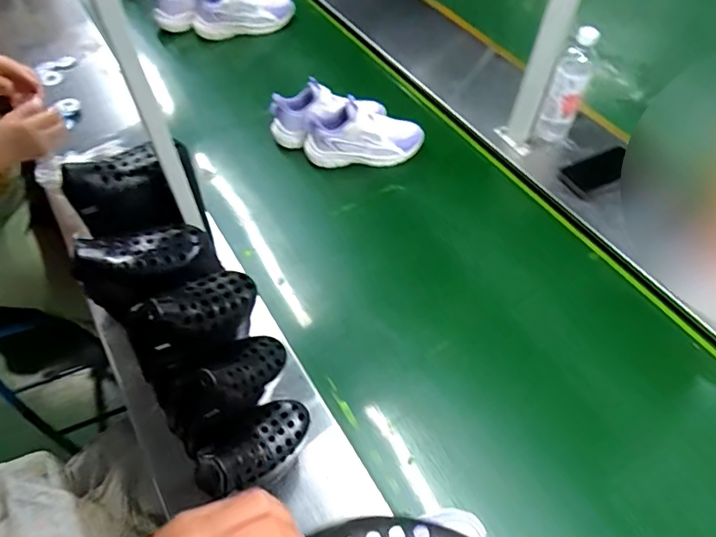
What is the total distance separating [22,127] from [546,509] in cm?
100.1

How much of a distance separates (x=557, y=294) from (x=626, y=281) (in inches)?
5.88

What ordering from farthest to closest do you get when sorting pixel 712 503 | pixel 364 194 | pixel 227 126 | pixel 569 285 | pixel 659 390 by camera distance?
pixel 227 126
pixel 364 194
pixel 569 285
pixel 659 390
pixel 712 503

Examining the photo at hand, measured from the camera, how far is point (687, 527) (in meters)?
0.622

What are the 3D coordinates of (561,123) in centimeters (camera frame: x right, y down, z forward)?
(40.1, -28.5, 95.4)

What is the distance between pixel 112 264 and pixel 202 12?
89.9 centimetres

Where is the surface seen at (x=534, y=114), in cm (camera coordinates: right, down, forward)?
(34.6, -30.3, 95.4)

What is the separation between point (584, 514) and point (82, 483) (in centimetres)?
105.8

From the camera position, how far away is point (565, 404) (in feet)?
2.392

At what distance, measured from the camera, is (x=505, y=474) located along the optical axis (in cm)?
69.5

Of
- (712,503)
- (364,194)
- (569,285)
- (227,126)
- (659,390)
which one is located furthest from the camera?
(227,126)

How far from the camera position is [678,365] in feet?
2.464

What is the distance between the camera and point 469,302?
0.787m

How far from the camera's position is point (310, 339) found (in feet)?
2.570

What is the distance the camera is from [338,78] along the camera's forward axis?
1326 millimetres

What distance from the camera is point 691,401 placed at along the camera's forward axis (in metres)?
0.719

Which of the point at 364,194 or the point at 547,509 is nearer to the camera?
the point at 547,509

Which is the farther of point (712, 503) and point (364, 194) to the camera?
point (364, 194)

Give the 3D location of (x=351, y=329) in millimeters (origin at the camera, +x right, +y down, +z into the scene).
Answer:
(-12, 100, 797)

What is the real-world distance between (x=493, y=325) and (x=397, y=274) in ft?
0.587

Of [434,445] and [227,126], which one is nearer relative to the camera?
[434,445]

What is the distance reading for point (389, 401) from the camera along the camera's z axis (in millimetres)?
742

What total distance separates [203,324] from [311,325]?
288 mm
